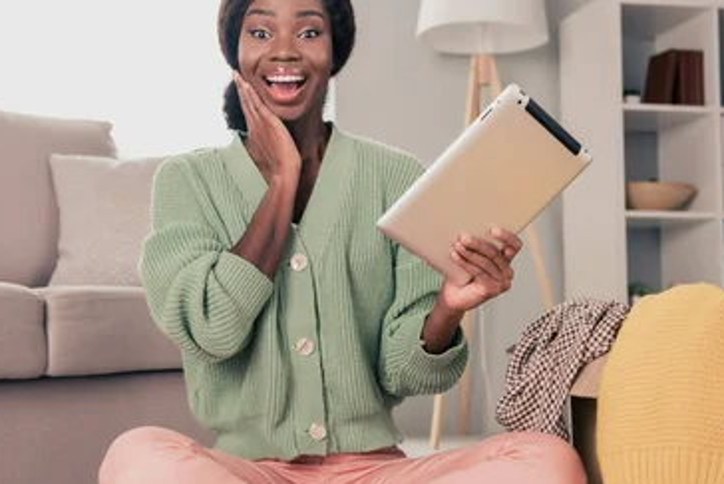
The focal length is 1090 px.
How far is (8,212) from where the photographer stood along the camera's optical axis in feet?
8.11

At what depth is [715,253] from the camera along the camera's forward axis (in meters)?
3.47

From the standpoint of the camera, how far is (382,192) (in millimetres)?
1518

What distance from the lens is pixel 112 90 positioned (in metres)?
3.76

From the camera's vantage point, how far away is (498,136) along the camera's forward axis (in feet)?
4.09

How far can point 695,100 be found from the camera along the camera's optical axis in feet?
11.6

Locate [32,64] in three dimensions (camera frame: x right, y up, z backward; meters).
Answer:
(-1.13, 0.61, -3.70)

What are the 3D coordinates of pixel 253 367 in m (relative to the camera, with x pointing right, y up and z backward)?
(-0.14, -0.16, -1.39)

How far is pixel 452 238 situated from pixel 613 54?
7.76 feet

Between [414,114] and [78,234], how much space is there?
161cm

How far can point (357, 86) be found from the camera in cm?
375

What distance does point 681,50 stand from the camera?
3538 mm

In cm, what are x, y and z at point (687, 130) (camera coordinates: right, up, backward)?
(106, 36, -364)

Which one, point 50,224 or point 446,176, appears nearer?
point 446,176

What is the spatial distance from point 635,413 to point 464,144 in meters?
0.35

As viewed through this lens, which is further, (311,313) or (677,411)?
(311,313)

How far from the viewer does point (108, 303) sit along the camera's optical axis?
1.99 meters

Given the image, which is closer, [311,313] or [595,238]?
[311,313]

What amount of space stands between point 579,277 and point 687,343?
8.17 feet

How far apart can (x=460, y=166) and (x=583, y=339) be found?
0.28 metres

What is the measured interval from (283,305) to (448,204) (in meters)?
0.28

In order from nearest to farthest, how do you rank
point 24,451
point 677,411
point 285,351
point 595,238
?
point 677,411 → point 285,351 → point 24,451 → point 595,238

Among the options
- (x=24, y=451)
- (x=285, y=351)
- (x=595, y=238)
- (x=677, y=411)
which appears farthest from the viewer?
(x=595, y=238)
